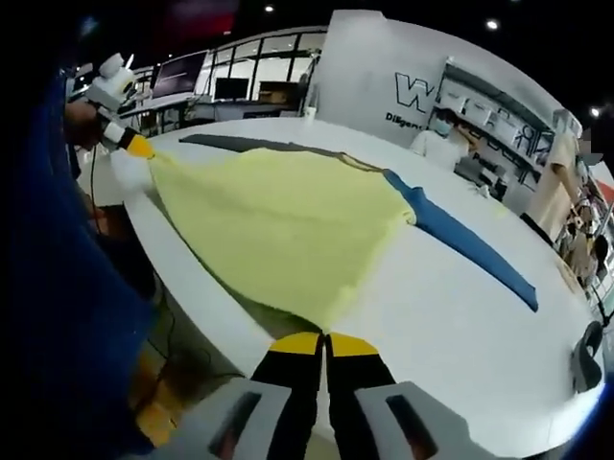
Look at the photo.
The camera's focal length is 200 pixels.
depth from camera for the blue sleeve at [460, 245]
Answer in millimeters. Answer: It's roughly 274 mm from the lens.
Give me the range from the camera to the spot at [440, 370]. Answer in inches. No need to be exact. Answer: Estimated at 5 in.
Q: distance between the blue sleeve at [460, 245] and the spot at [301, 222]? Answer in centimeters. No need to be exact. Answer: My estimate is 26 cm.
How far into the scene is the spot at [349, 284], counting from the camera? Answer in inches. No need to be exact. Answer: The spot at [349, 284] sits about 7 in away.
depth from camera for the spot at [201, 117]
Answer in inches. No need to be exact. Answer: Close to 88 in.
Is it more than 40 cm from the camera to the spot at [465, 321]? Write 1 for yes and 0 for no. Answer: 0
